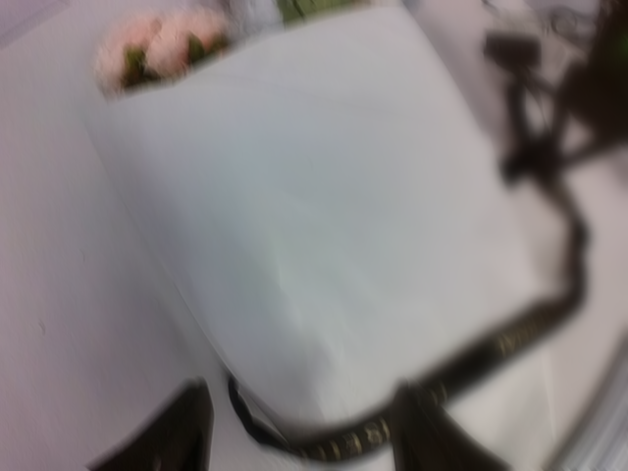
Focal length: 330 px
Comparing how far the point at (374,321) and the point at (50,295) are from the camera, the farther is the point at (50,295).
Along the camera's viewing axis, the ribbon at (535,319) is 175 mm out.
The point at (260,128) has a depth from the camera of 163 mm.
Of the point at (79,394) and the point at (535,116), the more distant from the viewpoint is the point at (535,116).
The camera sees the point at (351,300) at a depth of 156 mm.
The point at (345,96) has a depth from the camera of 188 mm.
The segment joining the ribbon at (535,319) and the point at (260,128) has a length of 203 mm.
